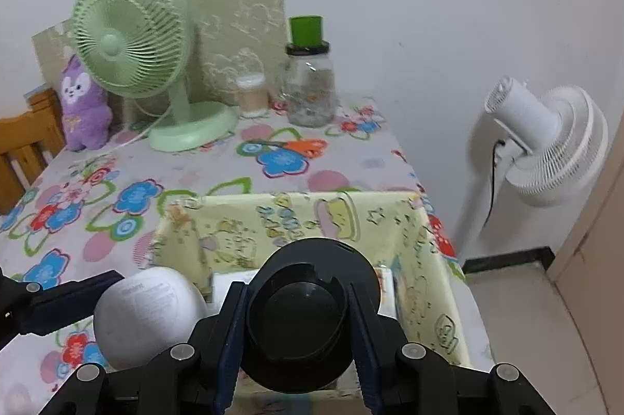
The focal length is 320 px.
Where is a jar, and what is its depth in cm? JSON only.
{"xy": [309, 94], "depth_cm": 49.1}
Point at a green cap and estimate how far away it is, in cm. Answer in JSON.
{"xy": [306, 28], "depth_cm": 42.8}
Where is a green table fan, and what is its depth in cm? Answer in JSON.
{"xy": [131, 24], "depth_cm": 32.7}
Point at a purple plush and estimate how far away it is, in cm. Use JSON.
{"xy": [88, 117], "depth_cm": 52.3}
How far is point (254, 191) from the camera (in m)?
0.407
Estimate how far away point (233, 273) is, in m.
0.265
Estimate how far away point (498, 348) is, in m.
0.877
